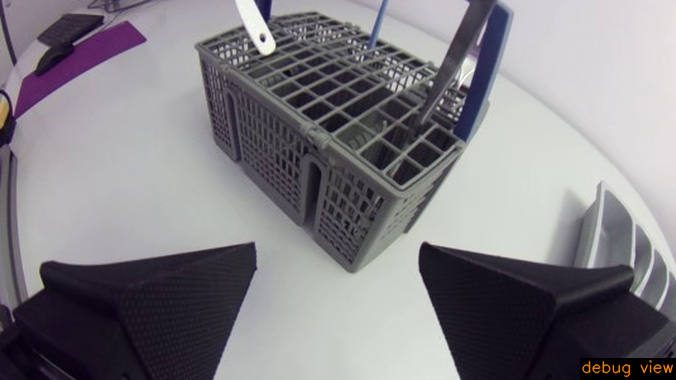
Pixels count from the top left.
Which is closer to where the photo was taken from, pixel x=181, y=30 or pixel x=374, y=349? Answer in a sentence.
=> Checking pixel x=181, y=30 against pixel x=374, y=349, the one with less depth is pixel x=374, y=349.
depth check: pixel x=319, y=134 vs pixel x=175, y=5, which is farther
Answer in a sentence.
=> For pixel x=319, y=134 versus pixel x=175, y=5, the deeper object is pixel x=175, y=5.
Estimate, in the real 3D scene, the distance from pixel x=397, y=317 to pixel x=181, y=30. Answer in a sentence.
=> The 3D distance between pixel x=397, y=317 and pixel x=181, y=30 comes to 64 cm.
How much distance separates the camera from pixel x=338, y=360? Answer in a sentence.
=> As far as I can tell, pixel x=338, y=360 is 19 cm from the camera.
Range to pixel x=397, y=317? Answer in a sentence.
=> Pixel x=397, y=317 has a depth from the camera of 21 cm.
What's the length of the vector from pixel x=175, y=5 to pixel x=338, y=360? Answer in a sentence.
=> distance from pixel x=175, y=5 to pixel x=338, y=360 is roughly 89 cm
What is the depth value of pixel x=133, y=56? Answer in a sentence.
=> Looking through the camera, pixel x=133, y=56 is about 40 cm away.
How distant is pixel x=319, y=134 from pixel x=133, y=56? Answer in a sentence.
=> The Euclidean distance from pixel x=133, y=56 to pixel x=319, y=134 measures 51 cm.
